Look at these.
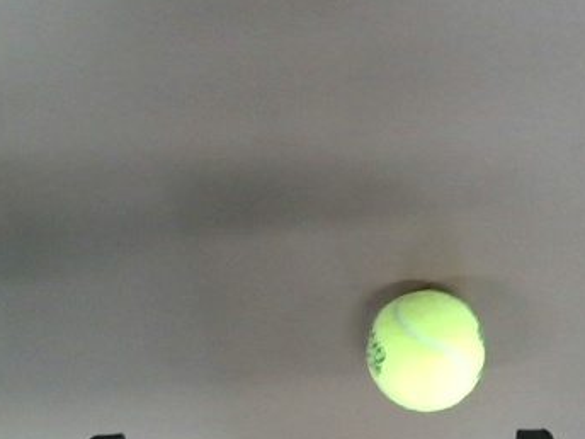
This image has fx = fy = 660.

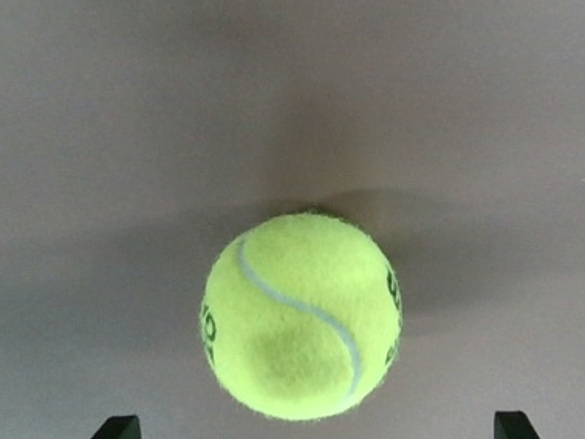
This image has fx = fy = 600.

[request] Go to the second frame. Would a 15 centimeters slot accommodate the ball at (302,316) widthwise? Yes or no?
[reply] yes
